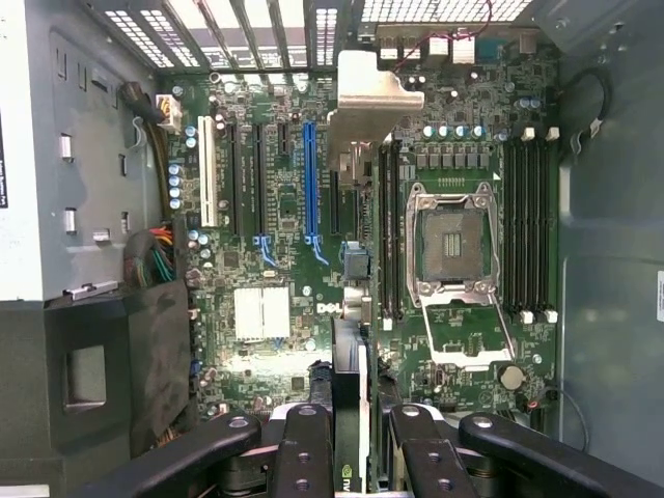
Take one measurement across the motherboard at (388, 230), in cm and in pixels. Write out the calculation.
Physical size ≈ 30.3 cm
Edge pixels: (189, 236), (556, 226)
Size in pixels = √((556 − 189)² + (236 − 226)²) = 367 px
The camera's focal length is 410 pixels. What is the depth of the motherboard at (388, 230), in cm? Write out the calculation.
Distance = focal length × physical size / size in pixels = 410 × 30.3 / 367 = 33.9 cm
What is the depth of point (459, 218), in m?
0.337
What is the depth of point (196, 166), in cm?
33.0
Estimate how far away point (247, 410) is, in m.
0.344
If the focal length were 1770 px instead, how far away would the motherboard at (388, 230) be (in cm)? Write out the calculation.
Distance = focal length × physical size / size in pixels = 1770 × 30.3 / 367 = 146.1 cm
